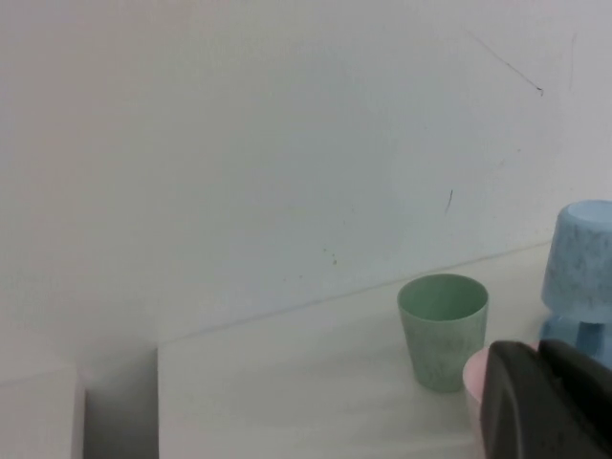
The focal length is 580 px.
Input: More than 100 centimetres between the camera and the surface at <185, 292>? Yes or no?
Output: No.
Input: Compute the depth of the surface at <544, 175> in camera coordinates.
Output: About 70.8 centimetres.
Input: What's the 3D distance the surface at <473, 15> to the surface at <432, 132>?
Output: About 12.5 centimetres.
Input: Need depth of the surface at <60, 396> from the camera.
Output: About 62.6 centimetres.
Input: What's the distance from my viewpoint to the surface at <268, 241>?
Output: About 65.9 centimetres.
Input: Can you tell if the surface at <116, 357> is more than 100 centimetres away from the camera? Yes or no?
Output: No.
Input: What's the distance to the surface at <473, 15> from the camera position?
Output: About 60.4 centimetres.
